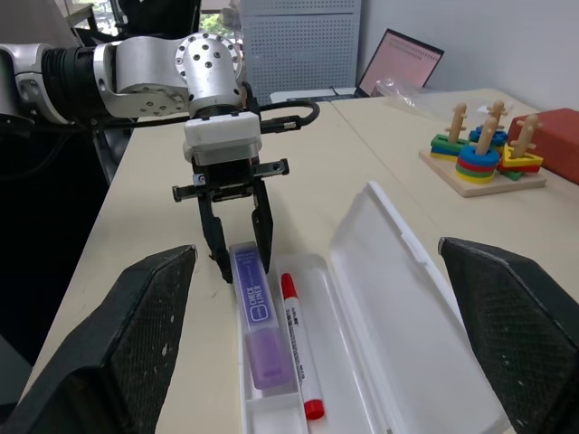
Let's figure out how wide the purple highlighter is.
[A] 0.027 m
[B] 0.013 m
[A]
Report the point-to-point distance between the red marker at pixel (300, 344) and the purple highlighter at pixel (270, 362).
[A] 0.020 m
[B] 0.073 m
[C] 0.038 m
[C]
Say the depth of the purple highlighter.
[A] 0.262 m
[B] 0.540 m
[A]
